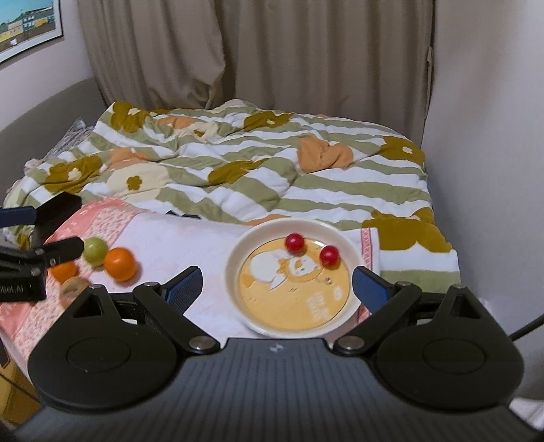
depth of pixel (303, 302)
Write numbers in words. thirty-three centimetres
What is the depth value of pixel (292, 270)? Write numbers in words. thirty-seven centimetres
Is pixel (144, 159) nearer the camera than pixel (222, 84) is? yes
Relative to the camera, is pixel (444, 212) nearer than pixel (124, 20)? yes
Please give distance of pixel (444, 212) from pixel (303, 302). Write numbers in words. eighty-six centimetres
